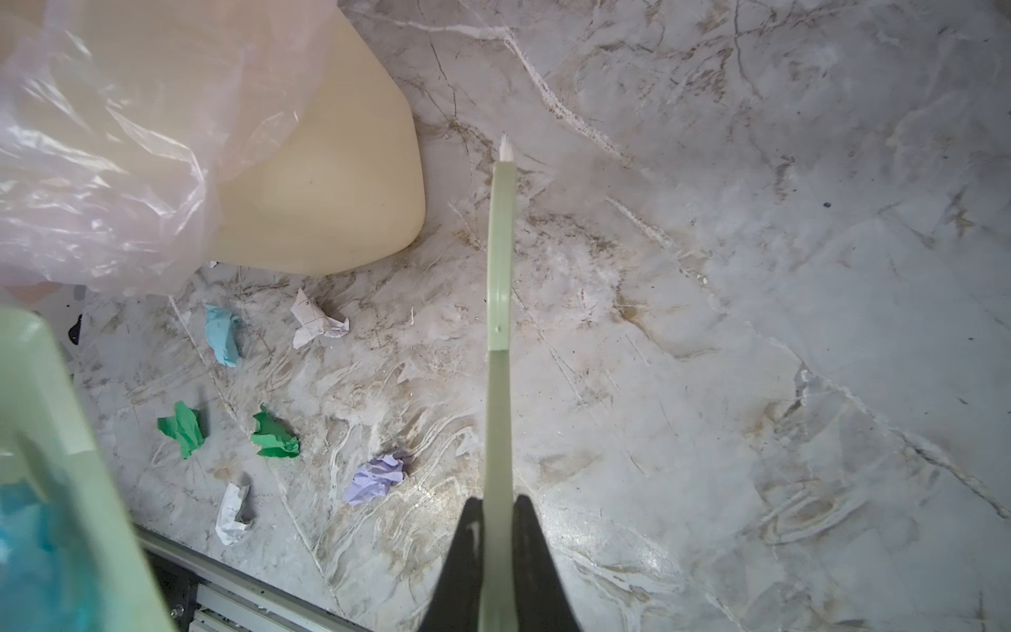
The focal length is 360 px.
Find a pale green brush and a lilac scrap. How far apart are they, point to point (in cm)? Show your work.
Pale green brush: pixel (500, 554), depth ≈ 7.7 cm
Lilac scrap: pixel (380, 472), depth ≈ 35.2 cm
Offset in the image plane ≈ 15.3 cm
Depth offset = 35.2 - 7.7 = 27.5 cm
Straight-line distance = √(offset in the image plane² + depth offset²) = √(15.3² + 27.5²) = 31.5 cm
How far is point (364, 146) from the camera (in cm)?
27.2
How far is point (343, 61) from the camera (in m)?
0.26
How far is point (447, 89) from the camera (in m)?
0.38
